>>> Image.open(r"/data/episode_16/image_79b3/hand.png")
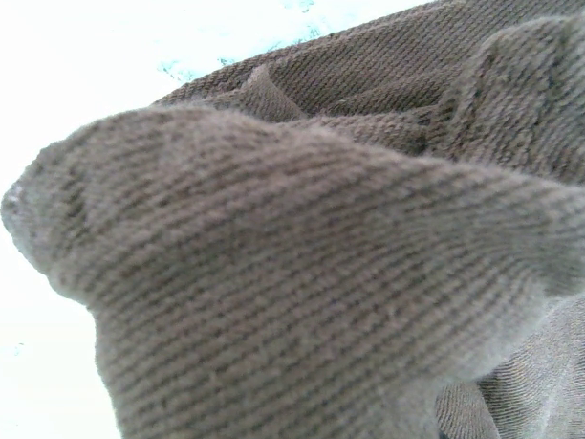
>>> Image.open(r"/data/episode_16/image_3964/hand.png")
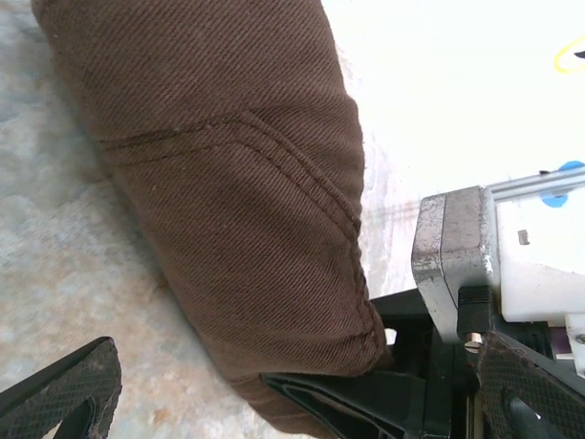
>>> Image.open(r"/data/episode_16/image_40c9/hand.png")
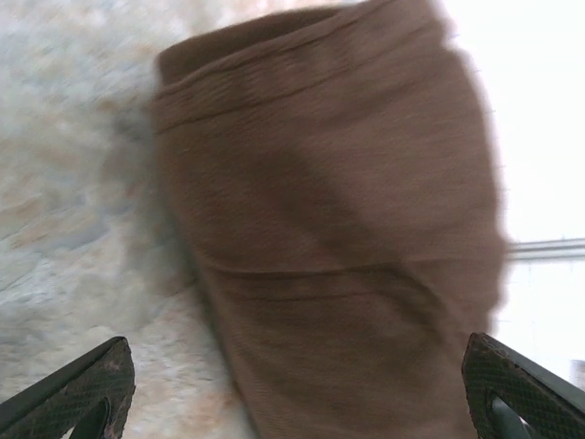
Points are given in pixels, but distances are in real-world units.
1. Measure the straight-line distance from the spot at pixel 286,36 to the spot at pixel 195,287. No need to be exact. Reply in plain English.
About 11 cm apart.
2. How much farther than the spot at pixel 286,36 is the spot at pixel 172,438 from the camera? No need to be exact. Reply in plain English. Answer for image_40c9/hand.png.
By about 5 cm.
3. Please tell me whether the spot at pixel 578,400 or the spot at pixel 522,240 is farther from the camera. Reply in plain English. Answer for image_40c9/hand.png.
The spot at pixel 522,240 lies farther out.
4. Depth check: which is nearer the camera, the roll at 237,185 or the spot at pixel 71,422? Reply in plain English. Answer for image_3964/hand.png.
The spot at pixel 71,422 is nearer.
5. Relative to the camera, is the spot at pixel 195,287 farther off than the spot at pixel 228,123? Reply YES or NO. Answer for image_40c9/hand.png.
YES
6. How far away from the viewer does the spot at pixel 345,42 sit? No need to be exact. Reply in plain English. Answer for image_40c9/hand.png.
Around 9 cm.
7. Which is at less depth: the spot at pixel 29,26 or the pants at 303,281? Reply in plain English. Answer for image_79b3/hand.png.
The pants at 303,281 are closest.
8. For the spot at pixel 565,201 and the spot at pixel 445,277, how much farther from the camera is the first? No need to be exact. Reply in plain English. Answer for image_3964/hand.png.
69 cm, approximately.
